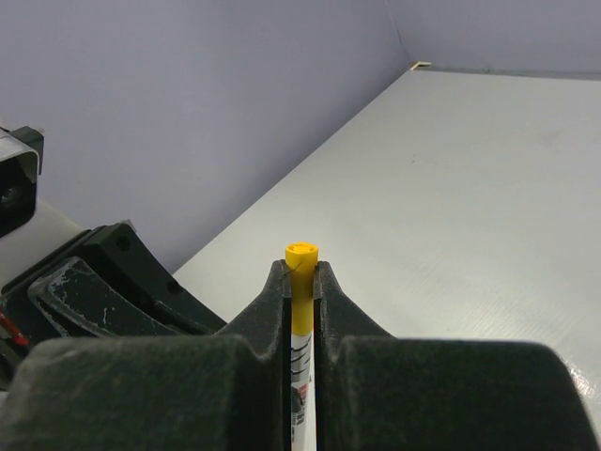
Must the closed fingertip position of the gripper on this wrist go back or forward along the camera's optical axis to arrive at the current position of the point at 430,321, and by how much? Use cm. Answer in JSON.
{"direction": "forward", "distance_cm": 22.4}

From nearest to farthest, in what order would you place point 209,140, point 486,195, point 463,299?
1. point 463,299
2. point 486,195
3. point 209,140

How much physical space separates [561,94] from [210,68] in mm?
534

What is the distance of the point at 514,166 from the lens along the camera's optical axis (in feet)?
1.493

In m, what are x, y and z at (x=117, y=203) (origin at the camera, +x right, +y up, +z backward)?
(-0.331, 0.047, -0.642)

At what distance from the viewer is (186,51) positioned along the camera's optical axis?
0.596 meters

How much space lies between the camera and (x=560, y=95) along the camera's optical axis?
19.65 inches

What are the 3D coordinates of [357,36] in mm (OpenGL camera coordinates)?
(99, 382, -720)

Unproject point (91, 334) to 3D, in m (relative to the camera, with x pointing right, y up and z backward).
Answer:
(-0.088, -0.043, -0.149)

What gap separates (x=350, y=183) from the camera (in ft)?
1.983

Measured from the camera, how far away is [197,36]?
59.4 cm

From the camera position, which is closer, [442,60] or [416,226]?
[416,226]

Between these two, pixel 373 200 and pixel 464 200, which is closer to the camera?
pixel 464 200

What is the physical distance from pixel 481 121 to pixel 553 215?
0.216 metres

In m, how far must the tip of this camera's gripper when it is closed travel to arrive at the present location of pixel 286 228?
0.461

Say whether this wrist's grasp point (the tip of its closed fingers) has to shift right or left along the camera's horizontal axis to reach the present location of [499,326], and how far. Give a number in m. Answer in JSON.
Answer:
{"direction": "right", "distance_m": 0.179}

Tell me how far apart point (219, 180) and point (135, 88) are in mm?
210

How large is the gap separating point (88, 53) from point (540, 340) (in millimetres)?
671

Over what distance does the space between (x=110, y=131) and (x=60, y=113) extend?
0.230 feet

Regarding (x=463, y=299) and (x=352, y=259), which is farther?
(x=352, y=259)

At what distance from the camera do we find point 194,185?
2.265 feet

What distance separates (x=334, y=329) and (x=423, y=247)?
0.386 m

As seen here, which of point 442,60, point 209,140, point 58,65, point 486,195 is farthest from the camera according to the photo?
point 442,60

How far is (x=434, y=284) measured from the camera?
401mm

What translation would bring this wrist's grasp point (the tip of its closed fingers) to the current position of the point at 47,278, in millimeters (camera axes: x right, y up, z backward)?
(-103, -3, 3)

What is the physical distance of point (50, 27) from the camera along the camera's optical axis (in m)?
0.506

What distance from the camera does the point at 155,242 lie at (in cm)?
70.0
